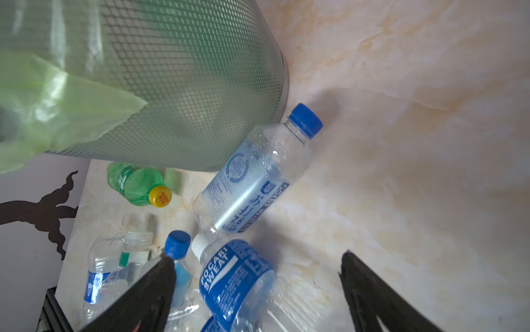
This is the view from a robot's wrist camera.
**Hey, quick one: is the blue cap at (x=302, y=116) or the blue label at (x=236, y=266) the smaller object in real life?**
The blue cap

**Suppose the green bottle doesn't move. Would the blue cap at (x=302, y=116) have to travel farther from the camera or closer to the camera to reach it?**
Farther

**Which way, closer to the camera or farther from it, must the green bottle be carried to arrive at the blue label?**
Closer

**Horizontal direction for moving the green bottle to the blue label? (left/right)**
Right

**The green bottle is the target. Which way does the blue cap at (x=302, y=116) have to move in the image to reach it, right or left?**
Left

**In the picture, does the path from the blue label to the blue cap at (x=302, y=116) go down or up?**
Up

